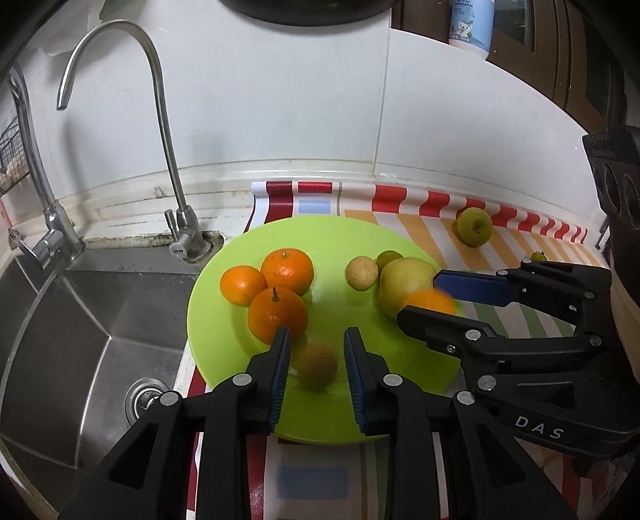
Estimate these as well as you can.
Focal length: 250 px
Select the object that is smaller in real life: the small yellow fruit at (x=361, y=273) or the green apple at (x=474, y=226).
small yellow fruit

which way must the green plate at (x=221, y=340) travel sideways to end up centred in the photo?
right

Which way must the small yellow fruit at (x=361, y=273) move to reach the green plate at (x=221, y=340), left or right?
left

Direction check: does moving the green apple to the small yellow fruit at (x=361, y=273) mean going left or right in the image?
left

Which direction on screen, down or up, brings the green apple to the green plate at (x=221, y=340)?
down

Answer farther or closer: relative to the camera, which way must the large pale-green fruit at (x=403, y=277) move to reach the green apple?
farther

